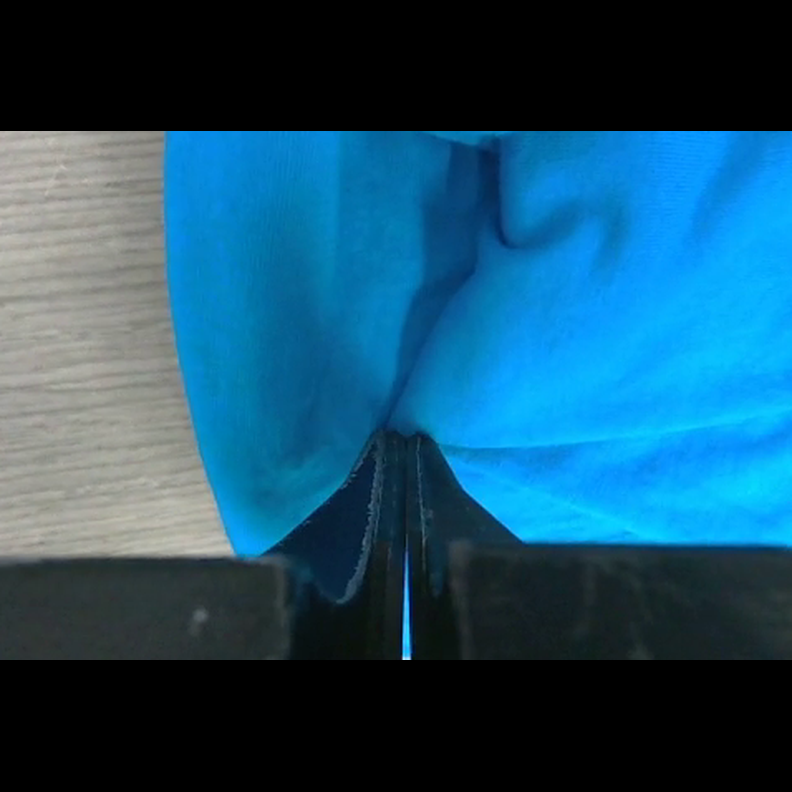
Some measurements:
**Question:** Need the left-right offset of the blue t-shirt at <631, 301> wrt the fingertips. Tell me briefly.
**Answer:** 5 centimetres to the right to line up with the blue t-shirt at <631, 301>.

